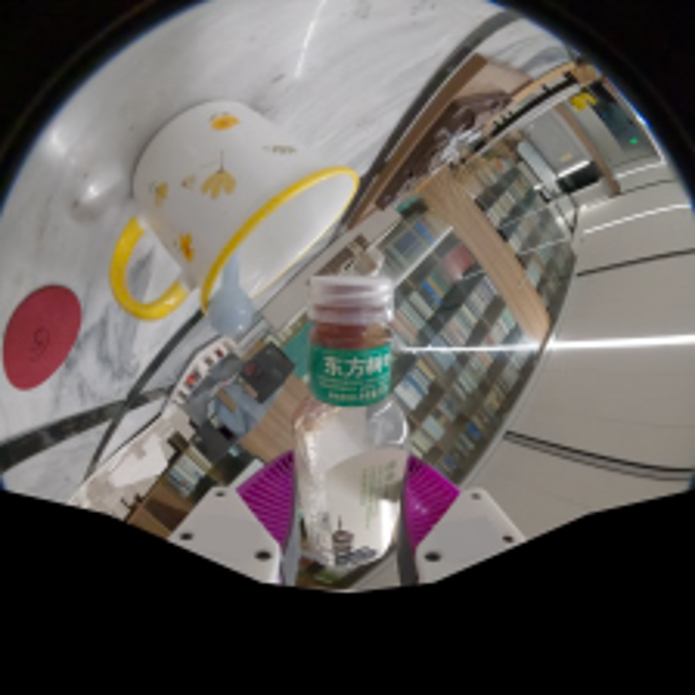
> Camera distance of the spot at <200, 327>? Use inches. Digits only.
16.4
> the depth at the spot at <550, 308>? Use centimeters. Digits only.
320.6
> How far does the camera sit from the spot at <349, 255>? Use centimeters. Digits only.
79.7
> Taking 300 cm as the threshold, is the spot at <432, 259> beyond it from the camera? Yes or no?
No
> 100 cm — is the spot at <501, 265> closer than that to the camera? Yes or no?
No
